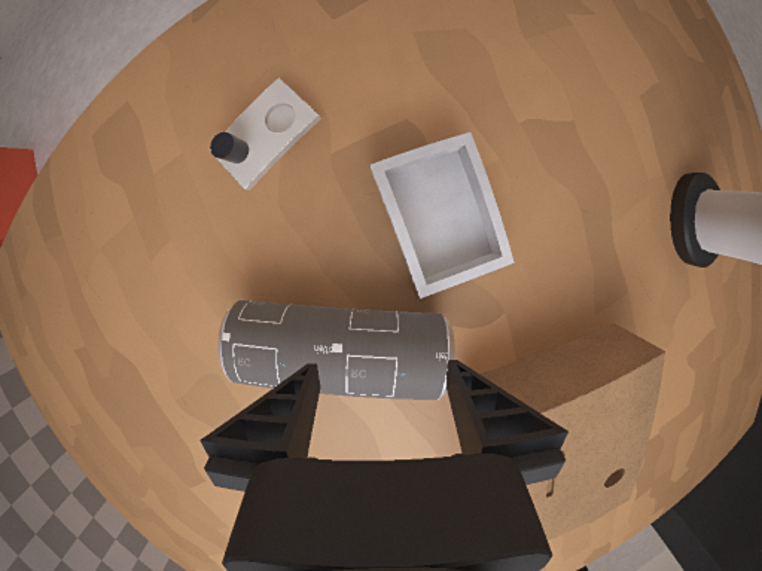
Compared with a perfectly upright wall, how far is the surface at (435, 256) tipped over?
Around 90°.
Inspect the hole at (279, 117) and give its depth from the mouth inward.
Around 0.2 inches.
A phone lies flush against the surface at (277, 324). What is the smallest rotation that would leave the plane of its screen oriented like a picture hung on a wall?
Around 38°.
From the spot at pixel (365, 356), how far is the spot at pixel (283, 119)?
Around 6.0 inches.
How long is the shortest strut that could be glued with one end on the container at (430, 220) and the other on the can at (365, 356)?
Around 0.4 inches.
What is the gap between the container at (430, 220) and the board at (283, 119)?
Around 1.9 inches.
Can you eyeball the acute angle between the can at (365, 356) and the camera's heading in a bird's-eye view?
Around 84°.
